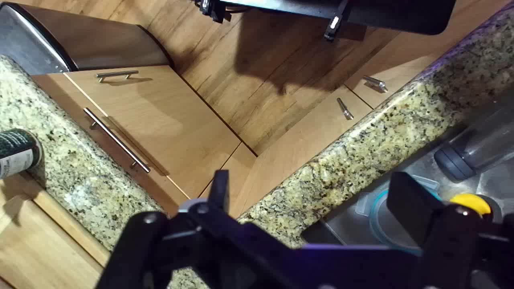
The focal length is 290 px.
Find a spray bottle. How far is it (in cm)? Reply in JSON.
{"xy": [16, 154], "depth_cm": 57.3}
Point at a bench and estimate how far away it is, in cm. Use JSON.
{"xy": [92, 196], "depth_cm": 64.0}
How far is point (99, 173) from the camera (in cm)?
62.0
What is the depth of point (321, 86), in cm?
133.0
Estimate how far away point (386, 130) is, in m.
0.484
